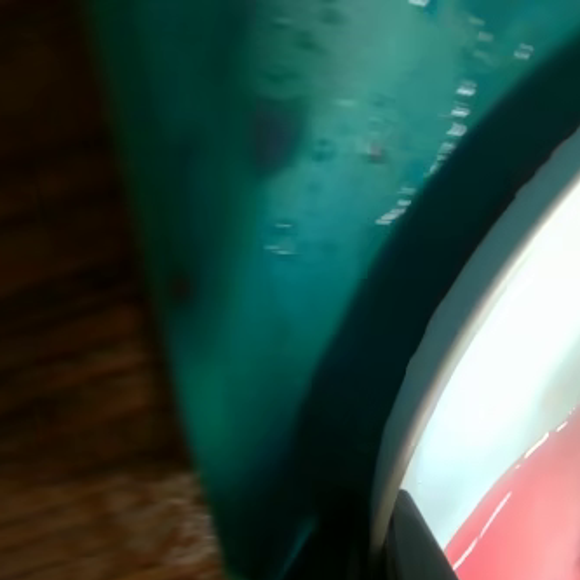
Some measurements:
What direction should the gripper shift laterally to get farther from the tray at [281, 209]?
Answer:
Right.
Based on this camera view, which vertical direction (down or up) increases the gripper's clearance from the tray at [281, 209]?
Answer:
Down.
